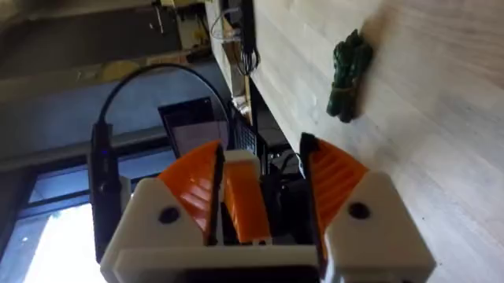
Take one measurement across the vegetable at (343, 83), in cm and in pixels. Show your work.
Actual size ≈ 9.5 cm
Opposite edges: (335, 115), (358, 33)
Apparent size = sqrt((358 - 335)^2 + (115 - 33)^2) = 85 px
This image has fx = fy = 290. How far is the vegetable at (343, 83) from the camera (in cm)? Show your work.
Depth = focal length * actual size / apparent size = 290 * 9.5 / 85 = 32.4 cm
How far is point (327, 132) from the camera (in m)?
0.433
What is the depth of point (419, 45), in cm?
23.9
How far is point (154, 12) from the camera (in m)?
4.882
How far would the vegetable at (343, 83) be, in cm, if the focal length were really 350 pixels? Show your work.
Depth = focal length * actual size / apparent size = 350 * 9.5 / 85 = 39.1 cm
